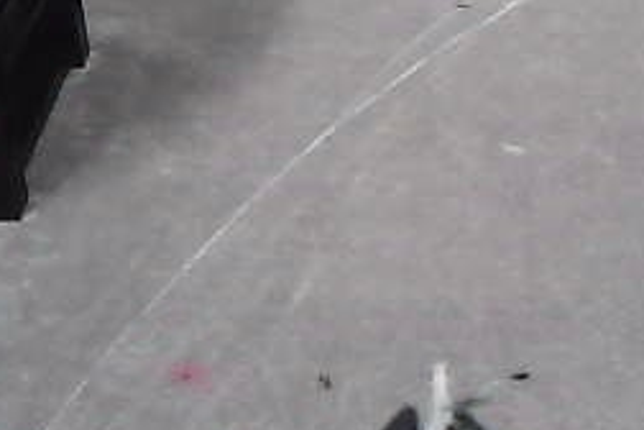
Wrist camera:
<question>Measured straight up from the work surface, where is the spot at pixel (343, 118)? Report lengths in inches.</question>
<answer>0.0 in.</answer>
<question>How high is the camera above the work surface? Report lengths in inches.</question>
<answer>8.3 in.</answer>
